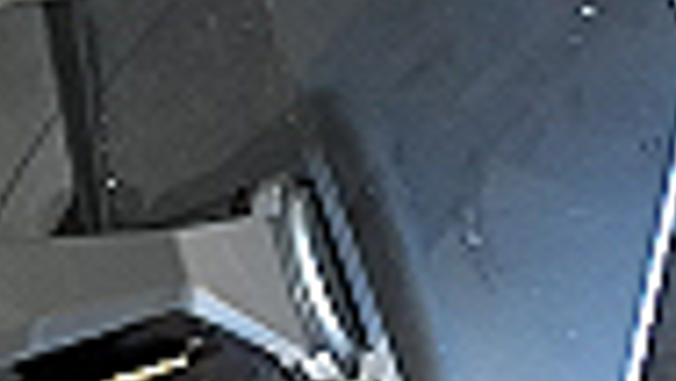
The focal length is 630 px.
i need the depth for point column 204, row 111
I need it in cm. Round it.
49 cm

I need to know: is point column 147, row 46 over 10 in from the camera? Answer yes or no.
yes

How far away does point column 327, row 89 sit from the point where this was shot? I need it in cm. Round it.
43 cm

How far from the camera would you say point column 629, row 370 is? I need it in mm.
367 mm

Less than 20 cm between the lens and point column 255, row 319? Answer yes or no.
no

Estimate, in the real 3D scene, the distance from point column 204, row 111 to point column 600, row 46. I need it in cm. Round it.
28 cm

